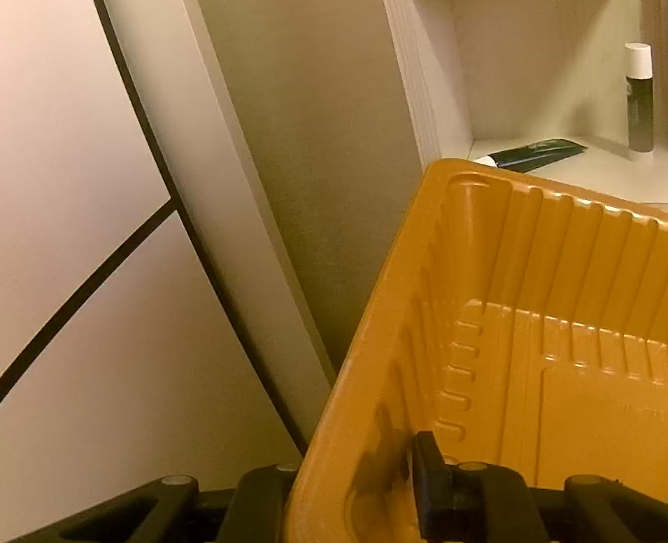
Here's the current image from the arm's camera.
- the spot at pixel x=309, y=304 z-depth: 0.491 meters
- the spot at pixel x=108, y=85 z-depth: 0.319 meters
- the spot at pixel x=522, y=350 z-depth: 0.231 meters
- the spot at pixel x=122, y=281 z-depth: 0.331 meters
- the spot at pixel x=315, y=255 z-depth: 0.458 meters
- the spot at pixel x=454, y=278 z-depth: 0.234 meters
